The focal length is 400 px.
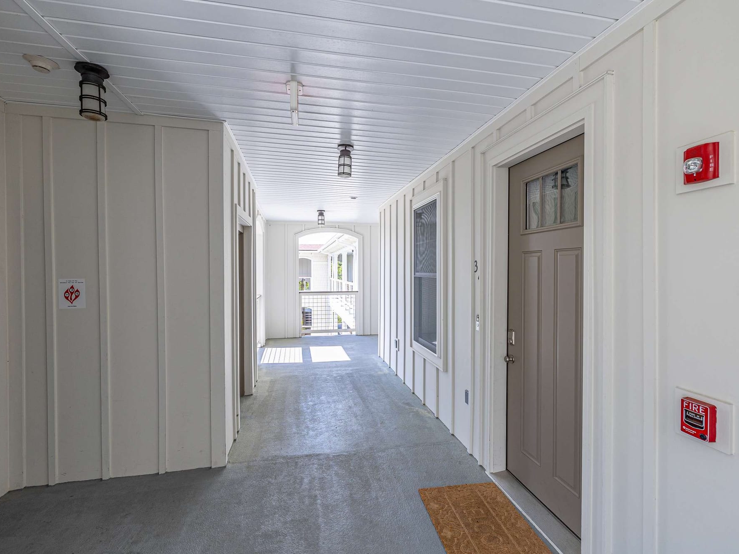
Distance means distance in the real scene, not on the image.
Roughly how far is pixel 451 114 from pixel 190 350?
2.50 m

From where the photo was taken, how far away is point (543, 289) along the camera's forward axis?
7.91 feet

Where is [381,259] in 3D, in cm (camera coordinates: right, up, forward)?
(19, 27, 609)

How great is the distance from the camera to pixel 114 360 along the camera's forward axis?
276cm

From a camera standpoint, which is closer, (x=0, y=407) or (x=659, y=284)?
(x=659, y=284)

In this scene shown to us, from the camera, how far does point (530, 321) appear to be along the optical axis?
2.54m

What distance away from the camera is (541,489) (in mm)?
2463

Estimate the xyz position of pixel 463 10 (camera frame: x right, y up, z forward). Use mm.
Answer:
(384, 1092, 1625)

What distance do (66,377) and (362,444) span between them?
220 centimetres

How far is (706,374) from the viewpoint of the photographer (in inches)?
53.5

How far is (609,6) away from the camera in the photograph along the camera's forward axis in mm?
1594

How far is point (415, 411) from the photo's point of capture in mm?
4066

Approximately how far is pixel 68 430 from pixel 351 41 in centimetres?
303

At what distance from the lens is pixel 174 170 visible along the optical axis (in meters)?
2.84

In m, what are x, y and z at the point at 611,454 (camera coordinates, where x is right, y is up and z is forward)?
(1.07, -0.78, 1.75)

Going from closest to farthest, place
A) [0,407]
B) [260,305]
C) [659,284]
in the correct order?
[659,284] → [0,407] → [260,305]

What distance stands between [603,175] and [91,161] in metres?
3.10

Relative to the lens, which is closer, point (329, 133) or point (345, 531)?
point (345, 531)

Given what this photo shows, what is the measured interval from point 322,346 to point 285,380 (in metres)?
2.19

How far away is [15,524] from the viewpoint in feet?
7.52

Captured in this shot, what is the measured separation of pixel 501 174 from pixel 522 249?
22.6 inches

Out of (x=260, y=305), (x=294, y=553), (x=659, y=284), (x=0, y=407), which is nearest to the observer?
(x=659, y=284)

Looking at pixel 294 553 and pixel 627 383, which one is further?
pixel 294 553
